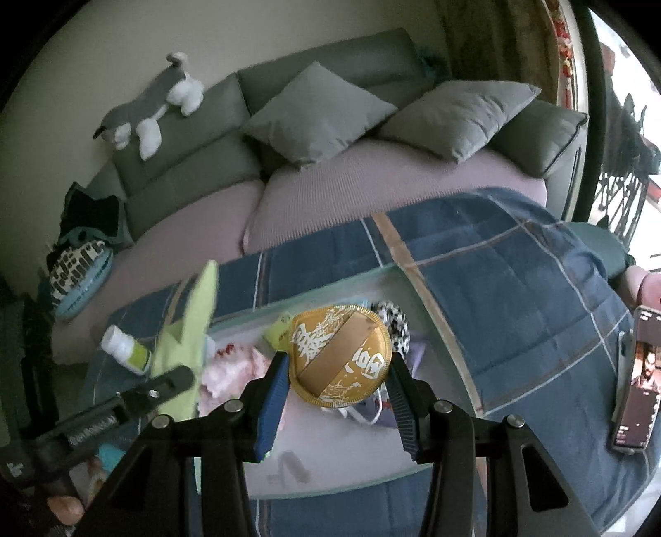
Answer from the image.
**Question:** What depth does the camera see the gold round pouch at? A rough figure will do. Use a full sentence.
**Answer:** Measured from the camera, the gold round pouch is 4 inches away.

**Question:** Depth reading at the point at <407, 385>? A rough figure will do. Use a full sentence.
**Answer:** Along the camera's viewing axis, the point at <407, 385> is 4 inches out.

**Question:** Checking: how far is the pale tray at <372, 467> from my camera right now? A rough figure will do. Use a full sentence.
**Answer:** In camera coordinates, the pale tray at <372, 467> has a depth of 8 inches.

